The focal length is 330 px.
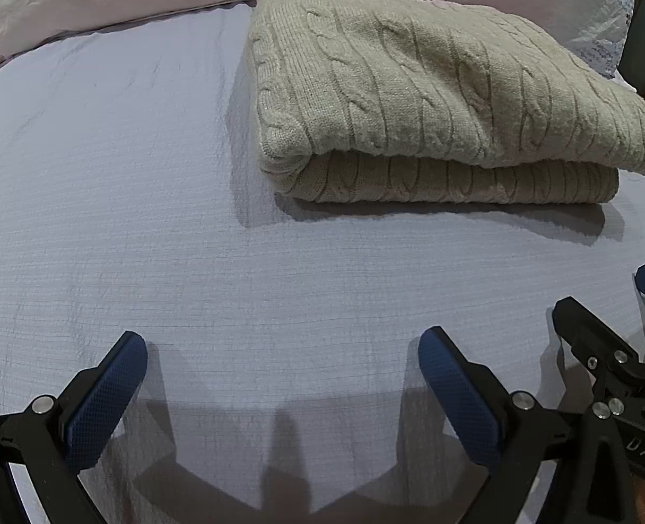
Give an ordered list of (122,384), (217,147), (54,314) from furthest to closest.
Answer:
1. (217,147)
2. (54,314)
3. (122,384)

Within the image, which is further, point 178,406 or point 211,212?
point 211,212

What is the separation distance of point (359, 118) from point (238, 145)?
74 millimetres

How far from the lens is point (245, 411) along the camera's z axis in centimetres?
9.9

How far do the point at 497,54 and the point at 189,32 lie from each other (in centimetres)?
23.2

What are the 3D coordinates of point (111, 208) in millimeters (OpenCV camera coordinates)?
(-98, -24, 128)

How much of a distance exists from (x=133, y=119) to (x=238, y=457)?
18.3 centimetres

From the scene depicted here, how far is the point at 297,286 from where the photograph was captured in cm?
12.2

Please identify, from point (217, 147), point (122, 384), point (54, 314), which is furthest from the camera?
point (217, 147)

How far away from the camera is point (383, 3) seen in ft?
0.376

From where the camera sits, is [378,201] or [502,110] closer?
[502,110]

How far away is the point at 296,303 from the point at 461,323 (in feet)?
0.218

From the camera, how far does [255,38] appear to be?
11.2 centimetres

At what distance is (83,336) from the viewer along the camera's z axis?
3.97 inches

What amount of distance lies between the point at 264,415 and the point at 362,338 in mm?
44

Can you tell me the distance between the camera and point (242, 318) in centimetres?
11.4

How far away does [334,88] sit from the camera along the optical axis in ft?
0.328

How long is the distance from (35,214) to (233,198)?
11.2 cm

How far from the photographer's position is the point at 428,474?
95 millimetres

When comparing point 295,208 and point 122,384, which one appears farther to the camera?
point 295,208

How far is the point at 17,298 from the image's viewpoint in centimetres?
10.1

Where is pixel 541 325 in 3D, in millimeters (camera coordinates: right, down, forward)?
(103, 31, 125)

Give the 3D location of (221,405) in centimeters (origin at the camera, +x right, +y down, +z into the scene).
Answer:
(-3.3, 4.9, 9.9)
